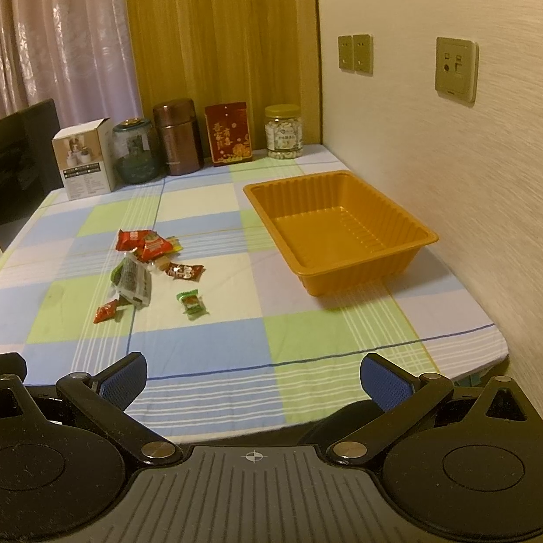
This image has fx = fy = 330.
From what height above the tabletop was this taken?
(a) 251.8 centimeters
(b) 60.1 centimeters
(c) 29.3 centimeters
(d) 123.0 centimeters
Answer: (c)
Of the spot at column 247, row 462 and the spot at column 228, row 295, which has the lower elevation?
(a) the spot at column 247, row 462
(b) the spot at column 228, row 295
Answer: (b)
